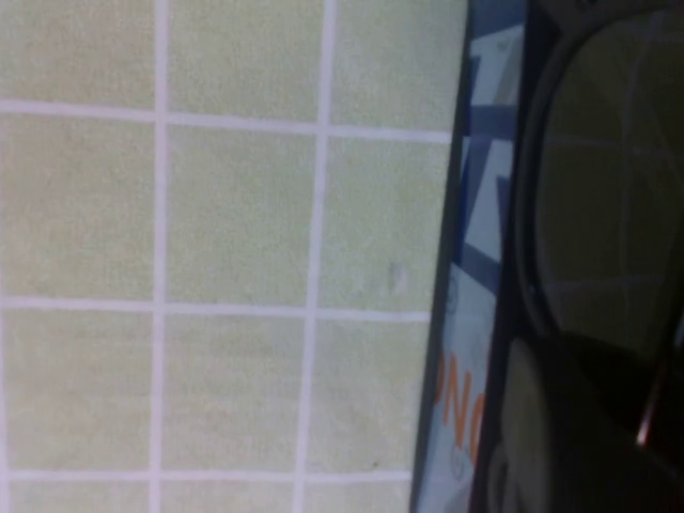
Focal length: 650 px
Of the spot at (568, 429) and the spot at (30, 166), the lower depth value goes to the spot at (568, 429).
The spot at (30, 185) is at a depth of 159 mm.
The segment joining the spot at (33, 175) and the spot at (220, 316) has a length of 57 mm.
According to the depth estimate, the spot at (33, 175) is 158 mm from the camera.
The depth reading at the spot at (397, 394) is 181 mm.
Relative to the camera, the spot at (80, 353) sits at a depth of 168 mm.
